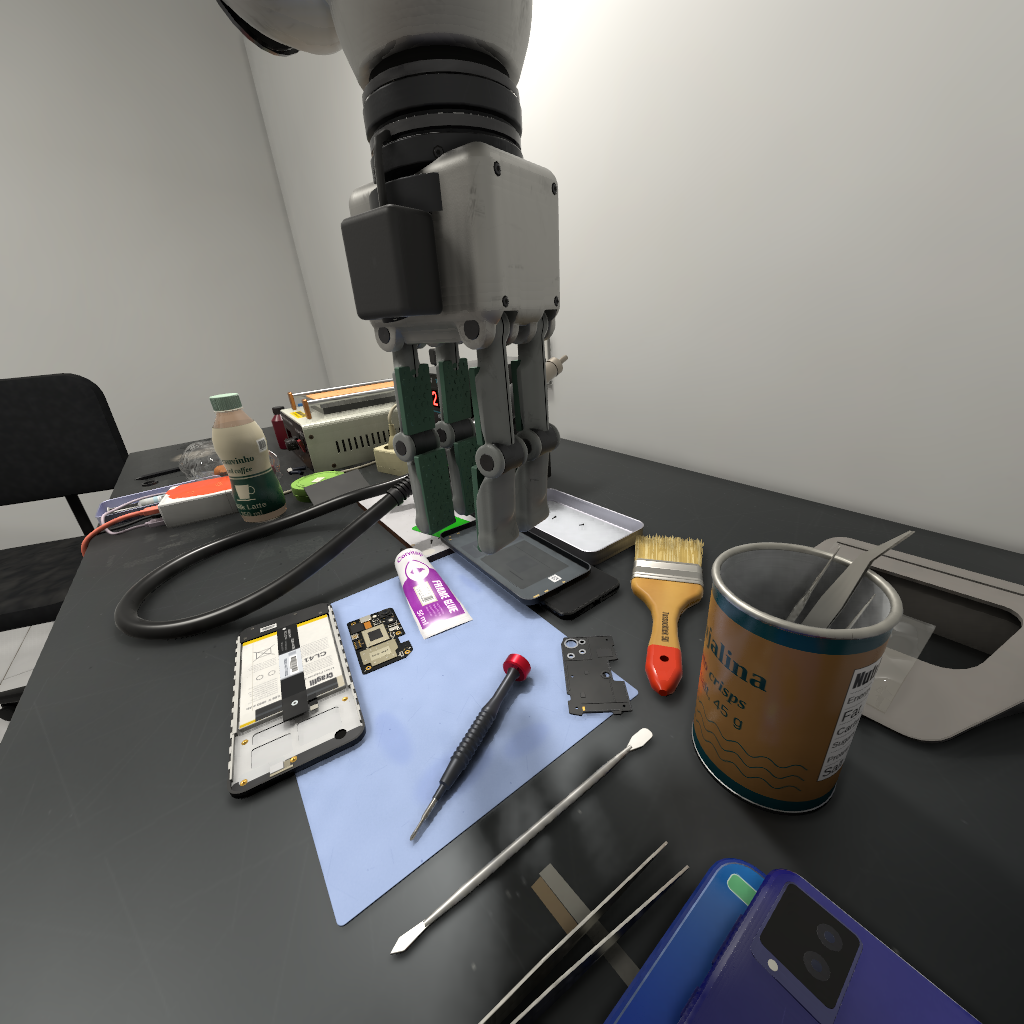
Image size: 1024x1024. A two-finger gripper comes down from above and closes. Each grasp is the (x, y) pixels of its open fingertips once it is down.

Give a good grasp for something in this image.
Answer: [[453, 731], [501, 750]]

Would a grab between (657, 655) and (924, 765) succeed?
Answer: No

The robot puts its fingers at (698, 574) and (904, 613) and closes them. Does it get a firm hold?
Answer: Yes

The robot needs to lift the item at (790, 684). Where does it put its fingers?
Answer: [[690, 571], [931, 634]]

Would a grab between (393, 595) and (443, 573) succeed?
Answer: Yes

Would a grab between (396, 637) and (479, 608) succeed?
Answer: No

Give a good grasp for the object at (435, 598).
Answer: [[394, 602], [456, 581]]

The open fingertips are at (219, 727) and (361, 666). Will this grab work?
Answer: Yes

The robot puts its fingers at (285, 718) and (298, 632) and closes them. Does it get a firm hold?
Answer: No

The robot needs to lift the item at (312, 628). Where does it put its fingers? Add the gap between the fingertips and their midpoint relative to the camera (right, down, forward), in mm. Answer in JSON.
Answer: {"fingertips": [[221, 708], [357, 654]], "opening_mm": 90, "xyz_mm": [-156, 120, 308]}

